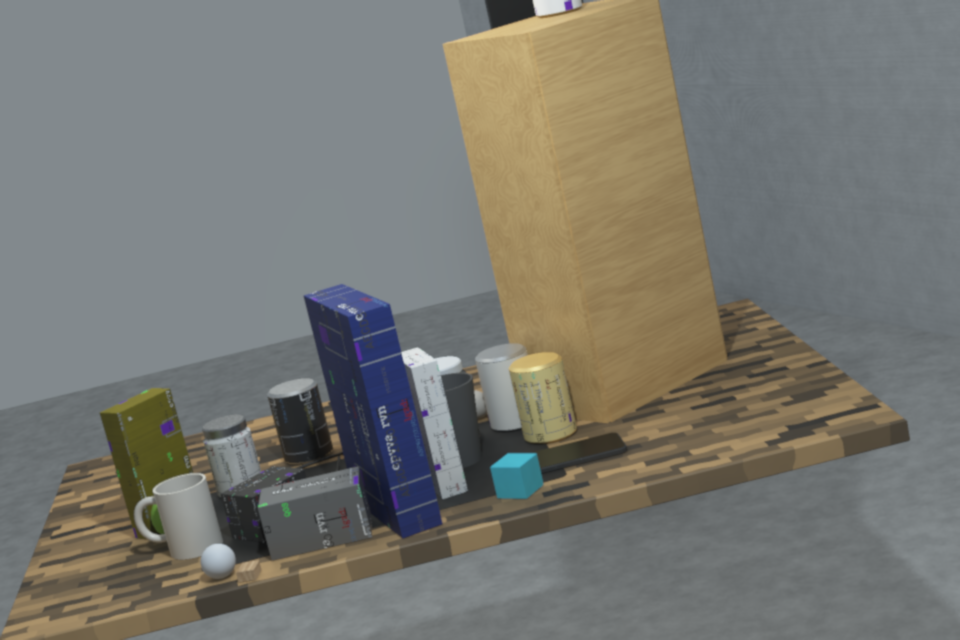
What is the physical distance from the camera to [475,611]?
12.606 feet

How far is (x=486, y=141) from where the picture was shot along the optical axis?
2.33 metres

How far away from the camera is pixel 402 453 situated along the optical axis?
6.767ft

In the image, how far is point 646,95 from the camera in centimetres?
235.9

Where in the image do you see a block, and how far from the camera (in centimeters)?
[248,571], 205.3 centimeters

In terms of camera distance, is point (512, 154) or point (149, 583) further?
point (512, 154)

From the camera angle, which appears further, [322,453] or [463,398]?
[322,453]

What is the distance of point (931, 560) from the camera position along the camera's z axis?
3581 millimetres

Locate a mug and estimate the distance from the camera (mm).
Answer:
(183, 516), 2164 mm

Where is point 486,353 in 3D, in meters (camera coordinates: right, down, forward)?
(0.009, 0.047, 2.400)

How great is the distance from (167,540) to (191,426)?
12.242 feet

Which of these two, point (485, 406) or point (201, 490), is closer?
point (201, 490)

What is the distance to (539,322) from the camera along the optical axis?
237.3cm

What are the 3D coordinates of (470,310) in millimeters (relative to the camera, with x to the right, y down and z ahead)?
(-37, -37, 6613)

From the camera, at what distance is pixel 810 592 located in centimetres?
356.1

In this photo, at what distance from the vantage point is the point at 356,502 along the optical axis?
6.873ft

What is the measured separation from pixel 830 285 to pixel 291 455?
3323 mm

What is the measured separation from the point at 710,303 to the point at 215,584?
84.2 centimetres

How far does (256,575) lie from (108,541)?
0.35m
